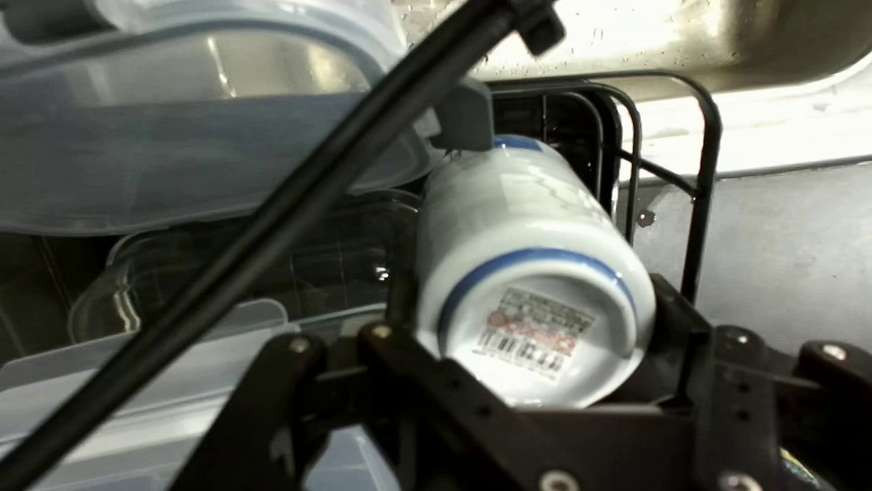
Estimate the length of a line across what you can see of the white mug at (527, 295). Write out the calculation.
True span: about 9.6 cm
Edges: (433, 174), (605, 396)
Span in the image = sqrt((605 - 433)^2 + (396 - 174)^2) = 281 px
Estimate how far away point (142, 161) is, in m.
0.18
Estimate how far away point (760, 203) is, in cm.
29.6
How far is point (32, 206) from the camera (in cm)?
20.9
